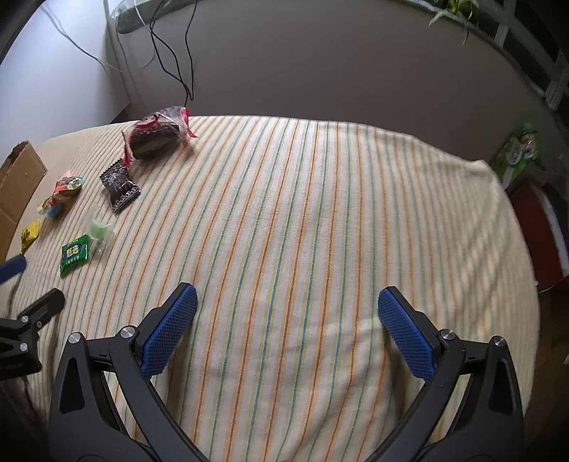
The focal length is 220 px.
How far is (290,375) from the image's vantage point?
89 mm

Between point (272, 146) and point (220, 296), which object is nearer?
point (220, 296)

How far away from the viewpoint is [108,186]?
14.0 cm

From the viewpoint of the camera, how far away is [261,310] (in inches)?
4.20

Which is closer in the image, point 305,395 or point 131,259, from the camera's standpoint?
point 305,395

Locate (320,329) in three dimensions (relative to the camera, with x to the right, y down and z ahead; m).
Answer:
(0.018, 0.053, 0.102)

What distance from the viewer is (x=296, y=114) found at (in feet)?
1.606

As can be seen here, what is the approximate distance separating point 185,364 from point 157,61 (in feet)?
2.100

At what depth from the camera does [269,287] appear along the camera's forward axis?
11.3 centimetres

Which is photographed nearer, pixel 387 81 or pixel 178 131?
pixel 178 131

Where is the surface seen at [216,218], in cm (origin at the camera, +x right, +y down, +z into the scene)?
(-4.4, -0.4, 13.5)

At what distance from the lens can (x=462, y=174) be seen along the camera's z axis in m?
0.160

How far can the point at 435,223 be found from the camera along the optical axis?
0.443 feet

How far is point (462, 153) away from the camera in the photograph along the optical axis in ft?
1.519

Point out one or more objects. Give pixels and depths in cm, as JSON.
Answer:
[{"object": "striped cloth", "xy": [320, 231], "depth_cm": 13.1}]

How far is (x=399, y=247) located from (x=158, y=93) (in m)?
0.668

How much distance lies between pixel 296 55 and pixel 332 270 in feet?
1.489

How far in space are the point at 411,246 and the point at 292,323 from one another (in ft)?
0.296
